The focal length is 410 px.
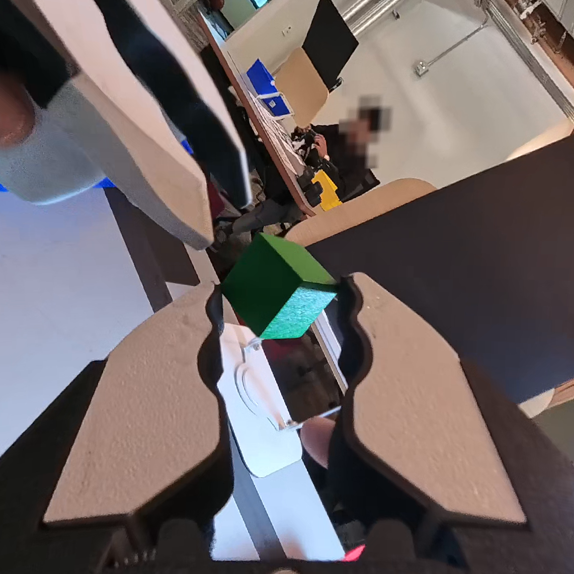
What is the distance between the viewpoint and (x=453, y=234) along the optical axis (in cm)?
53.8

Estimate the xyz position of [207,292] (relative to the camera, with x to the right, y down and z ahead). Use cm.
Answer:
(-2.2, 0.2, 11.6)

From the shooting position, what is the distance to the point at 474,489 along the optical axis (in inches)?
2.49

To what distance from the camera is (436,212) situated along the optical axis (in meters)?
0.550

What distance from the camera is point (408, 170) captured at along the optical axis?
4663mm

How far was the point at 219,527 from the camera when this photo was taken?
0.391 meters

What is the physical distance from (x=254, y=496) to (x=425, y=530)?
18.14 inches

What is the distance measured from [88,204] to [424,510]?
0.523 meters

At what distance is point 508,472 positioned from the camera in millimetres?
66

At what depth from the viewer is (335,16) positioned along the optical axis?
1.867 meters

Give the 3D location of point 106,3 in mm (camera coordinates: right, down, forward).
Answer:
(-58, -91, 137)

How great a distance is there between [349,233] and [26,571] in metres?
0.519

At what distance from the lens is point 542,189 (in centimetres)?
55.5

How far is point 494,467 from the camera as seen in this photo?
0.219 feet

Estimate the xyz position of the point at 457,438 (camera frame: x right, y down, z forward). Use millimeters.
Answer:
(31, 28, 72)
